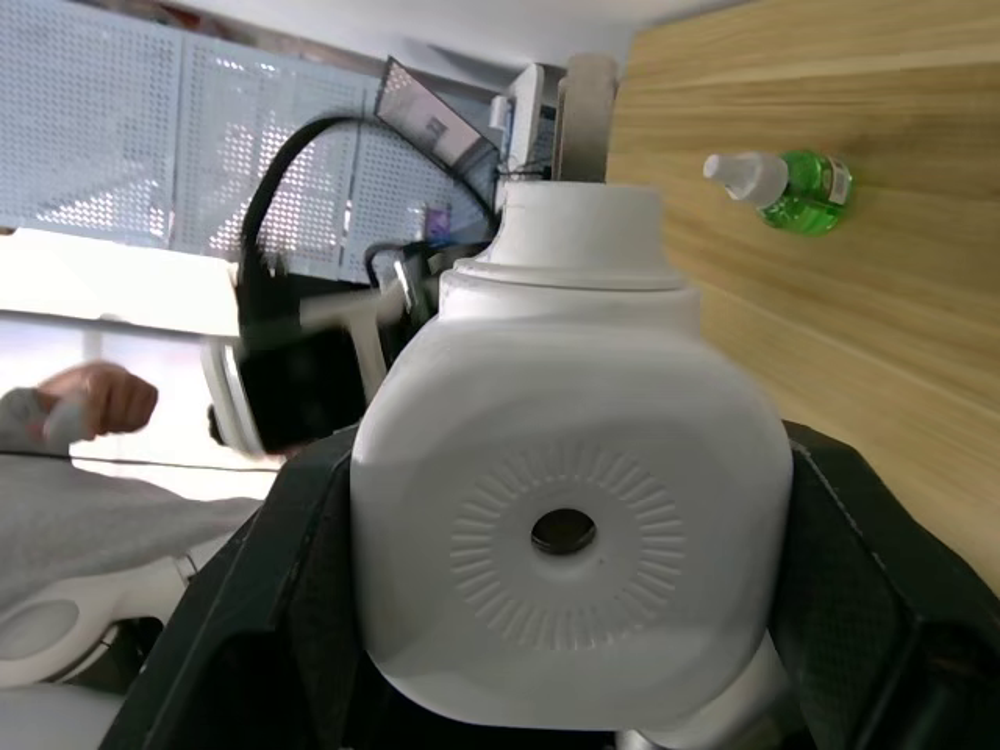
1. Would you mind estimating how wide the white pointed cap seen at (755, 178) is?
About 24 millimeters.
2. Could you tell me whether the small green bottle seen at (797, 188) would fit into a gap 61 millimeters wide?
Yep.
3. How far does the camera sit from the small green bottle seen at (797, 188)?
About 323 millimeters.
